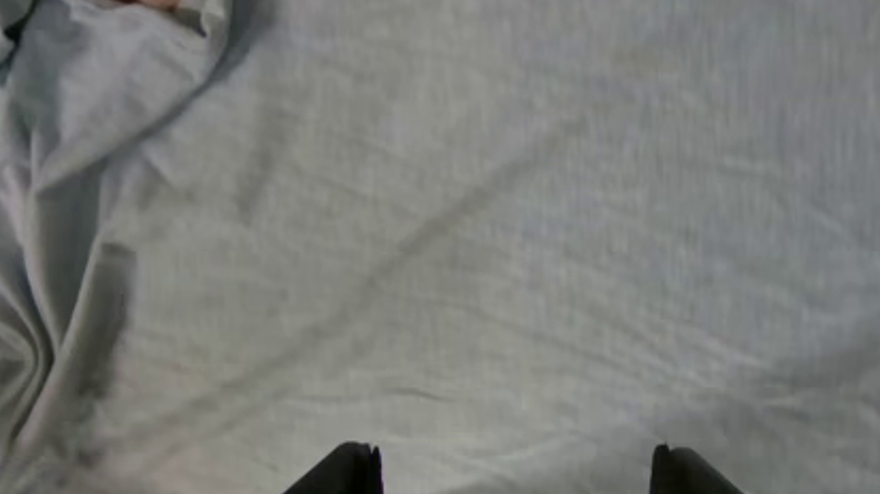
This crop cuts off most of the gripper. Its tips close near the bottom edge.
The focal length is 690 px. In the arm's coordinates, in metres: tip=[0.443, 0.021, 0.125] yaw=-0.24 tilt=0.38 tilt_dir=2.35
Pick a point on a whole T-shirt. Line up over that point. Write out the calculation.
Whole T-shirt: pixel (567, 171)
Spot straight below the gripper: (656, 241)
Gap right in the picture ≈ -0.030 m
Gap up in the picture ≈ 0.021 m
Picture right, in the arm's axes = (cos(yaw), sin(yaw)) = (cos(-0.24), sin(-0.24)) = (0.971, -0.238)
Picture up, in the arm's axes = (-sin(yaw), cos(yaw)) = (0.238, 0.971)
Move = gap right × picture right + gap up × picture up = -0.030 × (0.971, -0.238) + 0.021 × (0.238, 0.971) = (-0.024, 0.028) m
Goal = tip + move = (0.443, 0.021) + (-0.024, 0.028) = (0.419, 0.049) m
Distance to move = √((-0.024)² + 0.028²) = 0.037 m
Lined up already (within 0.02 m)? 0.037 ≥ 0.02, so no
